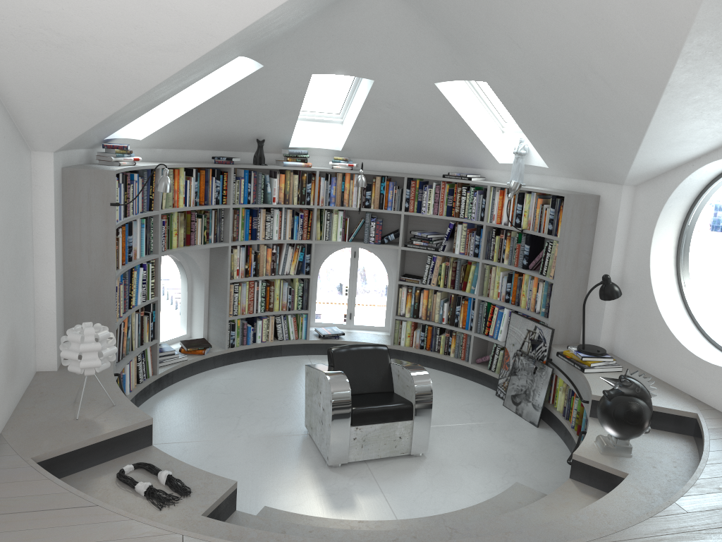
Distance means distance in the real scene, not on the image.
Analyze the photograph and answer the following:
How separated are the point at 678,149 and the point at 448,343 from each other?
3.13 metres

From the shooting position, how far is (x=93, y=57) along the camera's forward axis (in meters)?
2.91

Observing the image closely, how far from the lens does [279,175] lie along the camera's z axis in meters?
6.45

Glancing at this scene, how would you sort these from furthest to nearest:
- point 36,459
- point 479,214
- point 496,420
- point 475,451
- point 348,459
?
1. point 479,214
2. point 496,420
3. point 475,451
4. point 348,459
5. point 36,459

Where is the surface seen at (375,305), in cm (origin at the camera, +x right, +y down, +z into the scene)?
(77, 286, 3334)

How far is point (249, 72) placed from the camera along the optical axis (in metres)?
5.11

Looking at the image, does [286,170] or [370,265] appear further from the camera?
[370,265]

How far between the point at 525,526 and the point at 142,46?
3.18 m

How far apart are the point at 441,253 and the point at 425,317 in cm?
73

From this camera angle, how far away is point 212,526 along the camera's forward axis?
118 inches

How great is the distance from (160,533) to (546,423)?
3905 mm

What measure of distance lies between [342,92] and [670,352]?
15.7 meters

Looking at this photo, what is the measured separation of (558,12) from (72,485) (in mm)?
3648

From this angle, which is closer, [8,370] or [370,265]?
[8,370]

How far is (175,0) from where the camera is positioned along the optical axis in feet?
8.25

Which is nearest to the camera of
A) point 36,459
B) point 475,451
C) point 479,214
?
point 36,459

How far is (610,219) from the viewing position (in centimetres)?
536

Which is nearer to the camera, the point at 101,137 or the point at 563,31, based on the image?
the point at 563,31

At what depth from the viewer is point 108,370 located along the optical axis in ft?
14.2

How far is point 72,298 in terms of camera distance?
4.46 metres

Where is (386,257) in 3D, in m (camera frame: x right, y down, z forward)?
(0.28, 0.06, 7.11)

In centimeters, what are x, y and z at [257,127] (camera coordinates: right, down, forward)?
(-102, -122, 610)

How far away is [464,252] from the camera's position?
6506 millimetres
